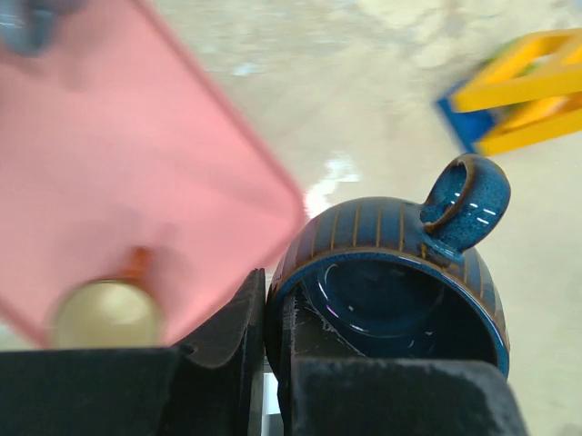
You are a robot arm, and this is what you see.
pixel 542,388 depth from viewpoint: 387mm.
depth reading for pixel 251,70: 278mm.
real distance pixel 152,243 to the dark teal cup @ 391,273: 200mm.
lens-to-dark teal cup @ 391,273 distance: 133mm.
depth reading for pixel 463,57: 324mm.
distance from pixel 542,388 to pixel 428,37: 388mm.
